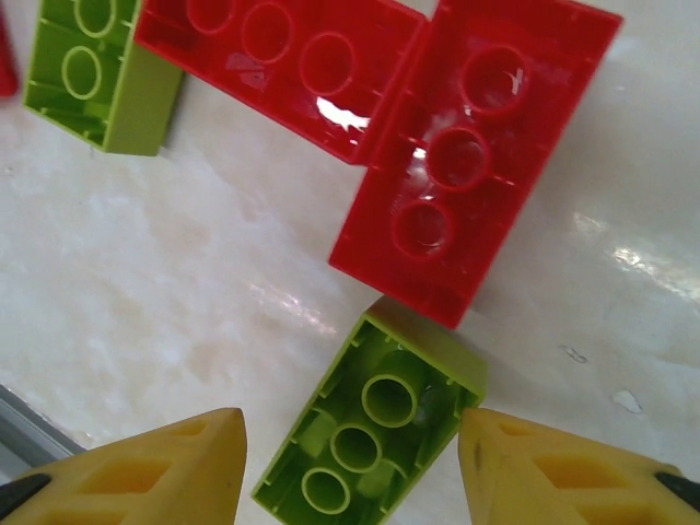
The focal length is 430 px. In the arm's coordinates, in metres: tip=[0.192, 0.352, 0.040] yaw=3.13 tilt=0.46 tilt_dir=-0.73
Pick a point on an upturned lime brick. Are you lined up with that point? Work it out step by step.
Upturned lime brick: at (377, 421)
Spot straight below the gripper: (364, 412)
Gap right in the picture ≈ 0.004 m
Gap up in the picture ≈ -0.002 m
Picture right, in the arm's axes = (cos(yaw), sin(yaw)) = (cos(3.13), sin(3.13)) = (-1.000, 0.012)
Picture up, in the arm's axes = (-sin(yaw), cos(yaw)) = (-0.012, -1.000)
Move = gap right × picture right + gap up × picture up = 0.004 × (-1.000, 0.012) + (-0.002) × (-0.012, -1.000) = (-0.004, 0.002) m
Goal = tip + move = (0.192, 0.352) + (-0.004, 0.002) = (0.188, 0.354) m
Distance to move = √((-0.004)² + 0.002²) = 0.004 m
Lined up (within 0.02 m)? 0.004 < 0.02, so yes
